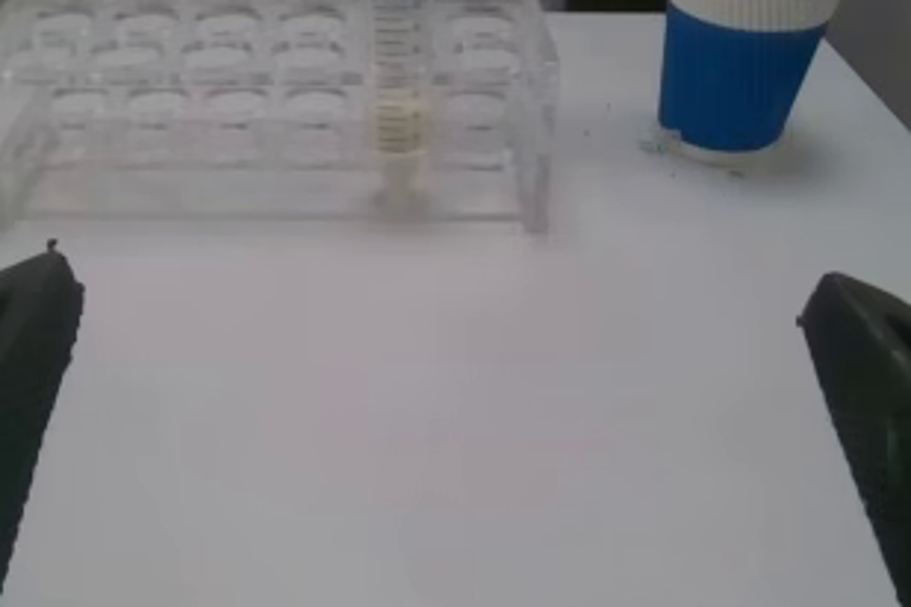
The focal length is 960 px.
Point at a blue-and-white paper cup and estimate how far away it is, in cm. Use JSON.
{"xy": [717, 45], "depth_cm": 41.9}
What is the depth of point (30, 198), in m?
0.421
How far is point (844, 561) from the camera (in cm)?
28.1
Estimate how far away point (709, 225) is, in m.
0.418
